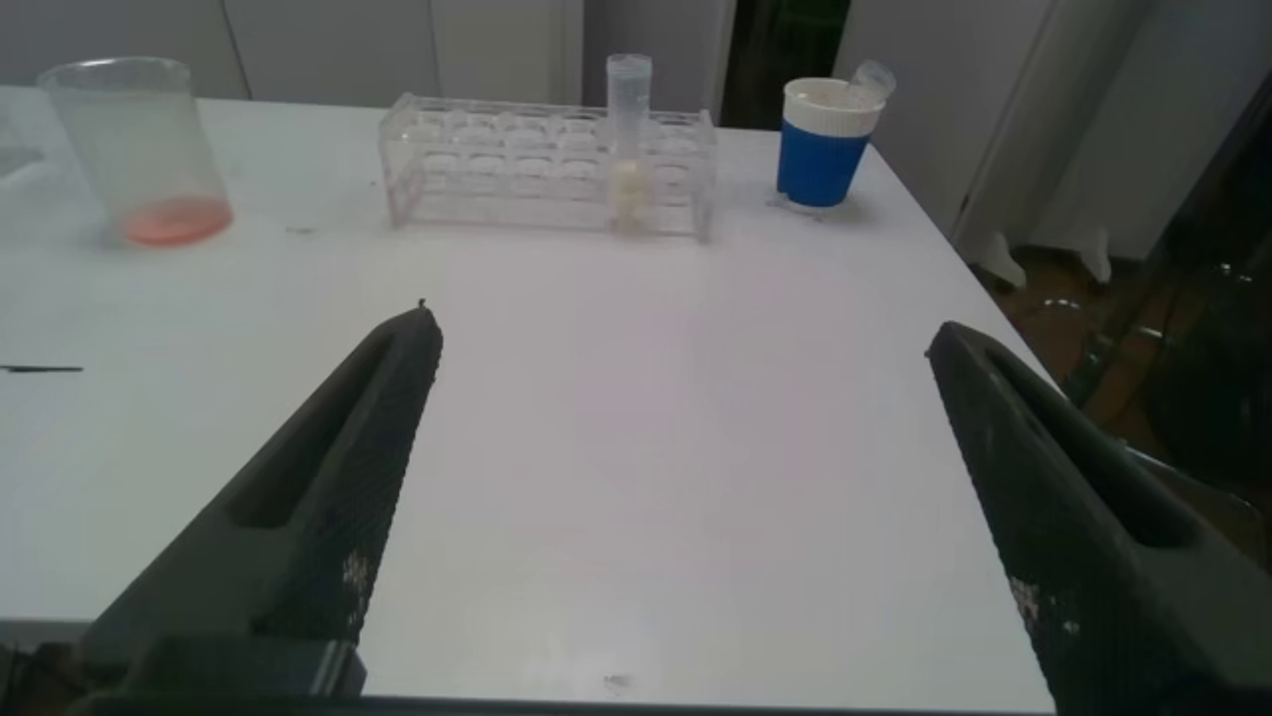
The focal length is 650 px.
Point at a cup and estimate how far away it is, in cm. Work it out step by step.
Location: (122, 98)
Opposite edges: (108, 60), (164, 245)
Span in pixels = sqrt((164 - 108)**2 + (245 - 60)**2) = 193 px
Real span ~ 12.1 cm
Depth = focal length * real span / span in pixels = 650 * 12.1 / 193 = 40.8 cm
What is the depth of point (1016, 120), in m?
1.482
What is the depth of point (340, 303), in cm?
40.5
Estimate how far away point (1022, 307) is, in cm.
170.2
